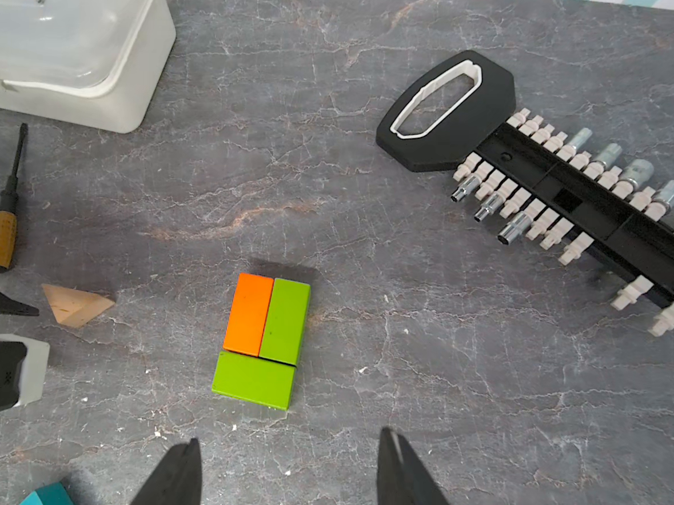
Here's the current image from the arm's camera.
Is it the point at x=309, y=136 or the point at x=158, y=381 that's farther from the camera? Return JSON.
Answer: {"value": "point at x=309, y=136"}
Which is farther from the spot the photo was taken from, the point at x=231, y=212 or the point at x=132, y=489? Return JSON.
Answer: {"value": "point at x=231, y=212"}
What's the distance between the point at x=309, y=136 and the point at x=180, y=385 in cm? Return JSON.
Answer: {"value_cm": 25.4}
